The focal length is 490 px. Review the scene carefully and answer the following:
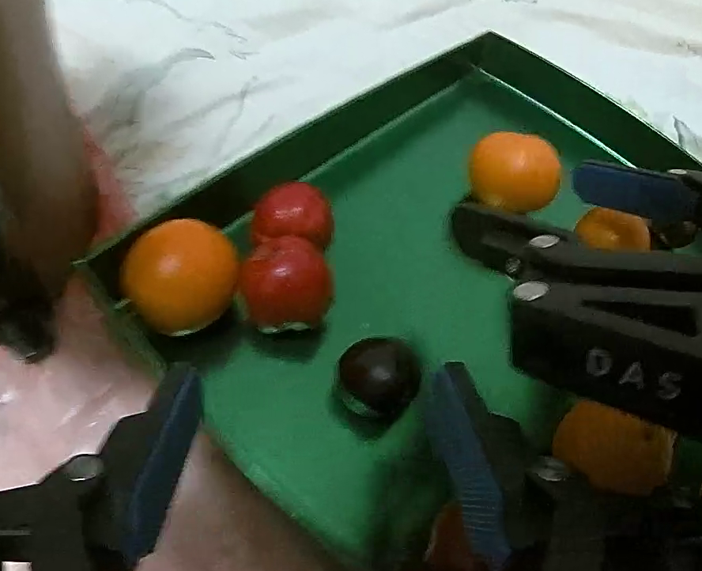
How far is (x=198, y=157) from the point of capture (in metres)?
0.220

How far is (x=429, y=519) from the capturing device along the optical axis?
145mm

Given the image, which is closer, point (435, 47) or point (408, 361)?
point (408, 361)

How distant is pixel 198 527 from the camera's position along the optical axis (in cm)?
12.8

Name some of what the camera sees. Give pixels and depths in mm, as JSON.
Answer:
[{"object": "dark plum", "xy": [379, 376], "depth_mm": 148}, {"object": "green tray", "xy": [394, 141], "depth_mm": 248}]

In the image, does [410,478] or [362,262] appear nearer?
[410,478]

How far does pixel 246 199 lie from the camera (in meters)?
0.198

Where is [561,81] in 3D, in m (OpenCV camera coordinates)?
(0.143, -0.132, 0.281)

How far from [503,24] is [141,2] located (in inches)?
11.37

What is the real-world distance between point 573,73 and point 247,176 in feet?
0.923

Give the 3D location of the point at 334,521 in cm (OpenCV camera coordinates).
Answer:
(-0.4, 7.5, 14.1)

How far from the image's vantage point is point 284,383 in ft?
0.543

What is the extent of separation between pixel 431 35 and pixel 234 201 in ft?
0.725

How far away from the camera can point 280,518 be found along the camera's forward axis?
0.437ft

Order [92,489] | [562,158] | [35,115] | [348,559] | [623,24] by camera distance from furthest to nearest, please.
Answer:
[623,24], [562,158], [35,115], [348,559], [92,489]

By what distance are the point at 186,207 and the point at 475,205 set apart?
4.09 inches

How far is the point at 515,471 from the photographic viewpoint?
76 millimetres

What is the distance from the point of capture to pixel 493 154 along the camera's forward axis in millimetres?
200
